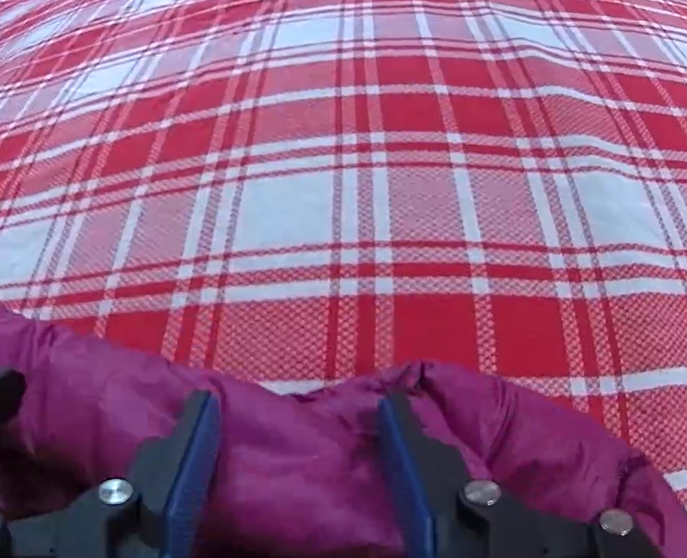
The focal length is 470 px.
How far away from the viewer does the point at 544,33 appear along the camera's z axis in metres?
0.284

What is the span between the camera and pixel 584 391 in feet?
0.515

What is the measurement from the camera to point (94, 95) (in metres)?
0.296

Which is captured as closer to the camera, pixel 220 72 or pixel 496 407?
pixel 496 407

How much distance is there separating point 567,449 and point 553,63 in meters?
0.247

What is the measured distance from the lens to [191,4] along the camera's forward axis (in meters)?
0.368

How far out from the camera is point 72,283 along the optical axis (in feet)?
0.672

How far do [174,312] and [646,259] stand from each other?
8.37 inches

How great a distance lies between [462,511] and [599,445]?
79 mm

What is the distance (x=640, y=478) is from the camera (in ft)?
0.384

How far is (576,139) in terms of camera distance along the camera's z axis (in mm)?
223

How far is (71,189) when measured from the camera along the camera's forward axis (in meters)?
0.243

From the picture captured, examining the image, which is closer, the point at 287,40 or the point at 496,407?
the point at 496,407

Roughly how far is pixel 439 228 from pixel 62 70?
360 millimetres

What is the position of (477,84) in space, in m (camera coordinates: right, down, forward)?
(0.081, -0.114, 0.253)

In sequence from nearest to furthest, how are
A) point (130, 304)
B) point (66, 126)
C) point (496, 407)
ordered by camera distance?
1. point (496, 407)
2. point (130, 304)
3. point (66, 126)

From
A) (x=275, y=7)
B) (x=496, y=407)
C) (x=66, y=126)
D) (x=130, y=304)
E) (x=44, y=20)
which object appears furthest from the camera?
(x=44, y=20)

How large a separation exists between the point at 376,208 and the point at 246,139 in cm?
8.7

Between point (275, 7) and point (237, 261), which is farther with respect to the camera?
point (275, 7)

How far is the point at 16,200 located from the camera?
0.804 feet

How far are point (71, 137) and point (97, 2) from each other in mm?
288

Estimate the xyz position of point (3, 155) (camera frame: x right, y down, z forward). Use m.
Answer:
(-0.252, -0.096, 0.276)

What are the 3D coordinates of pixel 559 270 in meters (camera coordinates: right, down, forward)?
(0.092, -0.004, 0.184)
